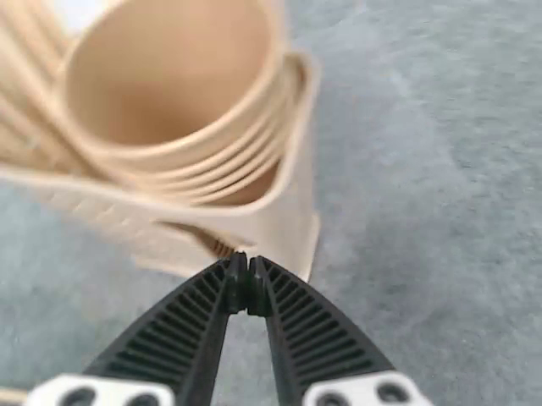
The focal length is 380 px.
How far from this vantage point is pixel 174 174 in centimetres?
12.1

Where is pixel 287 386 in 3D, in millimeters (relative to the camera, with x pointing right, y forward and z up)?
(2, 84, -40)

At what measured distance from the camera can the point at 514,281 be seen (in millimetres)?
262

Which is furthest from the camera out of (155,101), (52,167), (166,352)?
(52,167)

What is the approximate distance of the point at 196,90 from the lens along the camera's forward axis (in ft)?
0.546

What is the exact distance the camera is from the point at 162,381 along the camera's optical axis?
80mm

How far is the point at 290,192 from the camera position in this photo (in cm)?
14.5

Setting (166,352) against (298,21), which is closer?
(166,352)

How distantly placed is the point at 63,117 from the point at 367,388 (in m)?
0.112

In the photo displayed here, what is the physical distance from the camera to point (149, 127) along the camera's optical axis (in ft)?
0.535

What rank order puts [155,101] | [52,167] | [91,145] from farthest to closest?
[52,167] > [155,101] > [91,145]

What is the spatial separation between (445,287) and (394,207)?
0.068 m

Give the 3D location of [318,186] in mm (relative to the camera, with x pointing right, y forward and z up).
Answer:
(32, 313, 14)

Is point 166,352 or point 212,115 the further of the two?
point 212,115

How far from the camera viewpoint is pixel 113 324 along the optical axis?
284 mm

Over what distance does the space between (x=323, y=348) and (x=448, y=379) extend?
0.643 feet

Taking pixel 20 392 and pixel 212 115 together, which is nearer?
pixel 212 115

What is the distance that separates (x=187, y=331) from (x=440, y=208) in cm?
24.6

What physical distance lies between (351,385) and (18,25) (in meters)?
0.188

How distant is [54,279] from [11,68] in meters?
0.198

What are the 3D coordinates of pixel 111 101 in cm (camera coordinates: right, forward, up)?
(-6.3, 14.2, 3.8)

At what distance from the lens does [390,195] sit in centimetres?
30.1

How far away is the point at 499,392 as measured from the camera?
0.774ft
